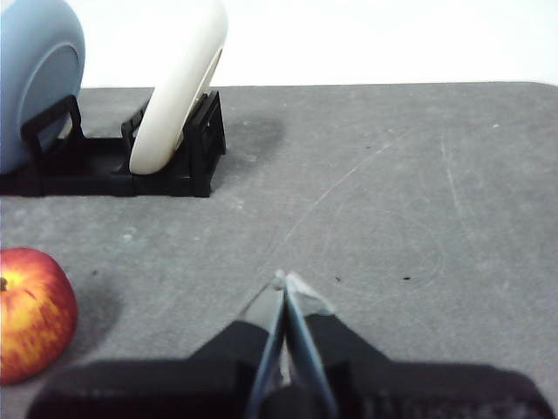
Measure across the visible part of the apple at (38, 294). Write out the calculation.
True size ≈ 7.1 cm
Opposite edges: (38, 250), (38, 371)
Size in the image = 371 - 250 = 121 px
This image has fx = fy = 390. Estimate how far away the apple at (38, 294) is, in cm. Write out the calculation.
Distance from the camera = focal length * true size / size in the image = 390 * 7.1 / 121 = 22.9 cm
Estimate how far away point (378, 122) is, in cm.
57.7
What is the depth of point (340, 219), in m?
0.374
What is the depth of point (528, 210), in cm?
37.6
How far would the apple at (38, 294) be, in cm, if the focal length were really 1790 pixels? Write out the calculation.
Distance from the camera = focal length * true size / size in the image = 1790 * 7.1 / 121 = 105.0 cm
